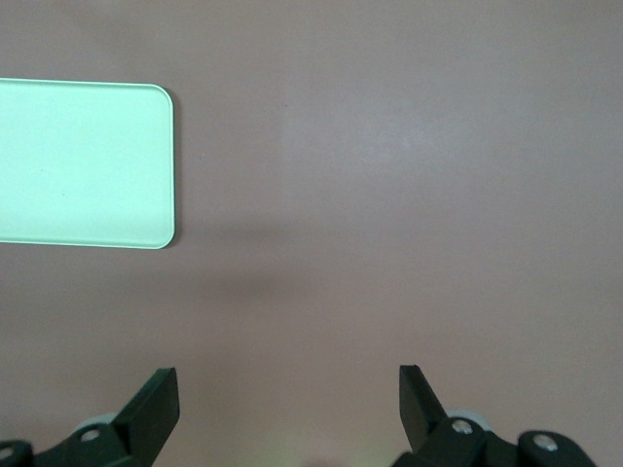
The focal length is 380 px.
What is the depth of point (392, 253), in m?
0.632
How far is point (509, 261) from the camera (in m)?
0.629
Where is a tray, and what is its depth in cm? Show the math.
Location: (88, 146)
Edge pixels: (87, 83), (87, 245)
Apparent span = 245 - 83 = 162 px
Real span ~ 26.6 cm
Distance = focal length * real span / apparent span = 380 * 26.6 / 162 = 62.4 cm
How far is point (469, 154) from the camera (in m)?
0.604
